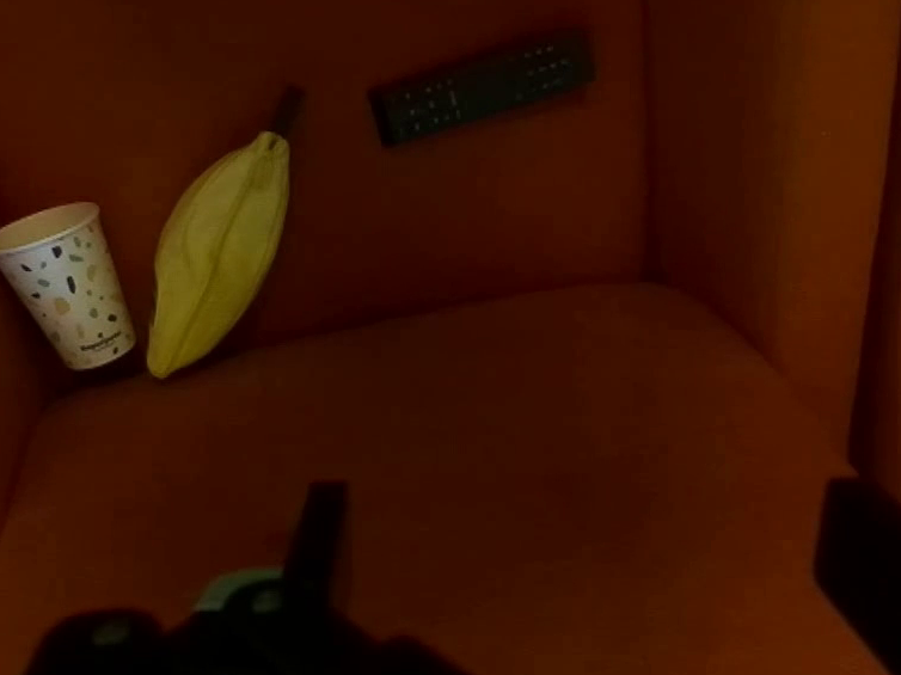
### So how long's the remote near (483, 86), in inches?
7.2

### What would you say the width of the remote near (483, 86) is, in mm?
46

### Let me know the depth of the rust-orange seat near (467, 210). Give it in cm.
76.5

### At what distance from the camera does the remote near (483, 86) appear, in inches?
28.0

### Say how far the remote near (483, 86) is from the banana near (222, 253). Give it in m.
0.250

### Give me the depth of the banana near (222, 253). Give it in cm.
69.1

